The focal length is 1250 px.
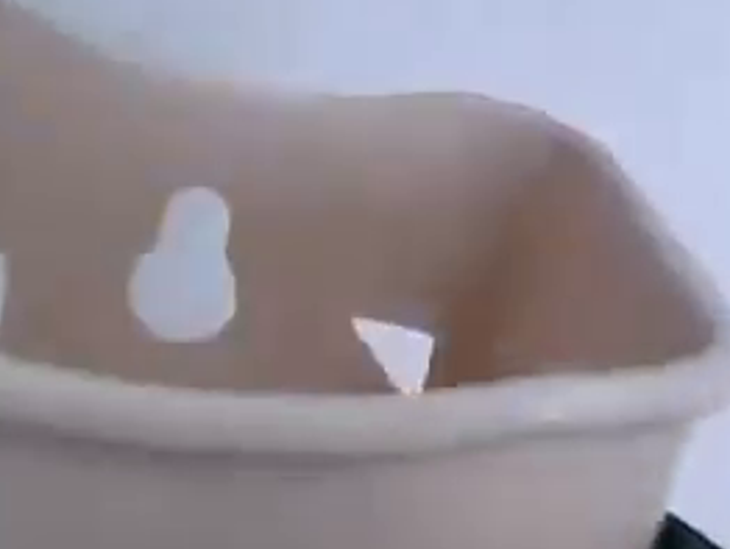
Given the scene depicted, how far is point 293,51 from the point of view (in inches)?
11.55

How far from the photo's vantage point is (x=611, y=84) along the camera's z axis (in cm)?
28.3

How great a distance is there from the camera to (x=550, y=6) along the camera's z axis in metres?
0.288

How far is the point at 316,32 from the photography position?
294 millimetres

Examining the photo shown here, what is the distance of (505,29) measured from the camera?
28.8 centimetres

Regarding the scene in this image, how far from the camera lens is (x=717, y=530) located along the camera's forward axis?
0.259 meters

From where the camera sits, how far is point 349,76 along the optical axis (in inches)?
11.43

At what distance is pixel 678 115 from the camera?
27.9 centimetres
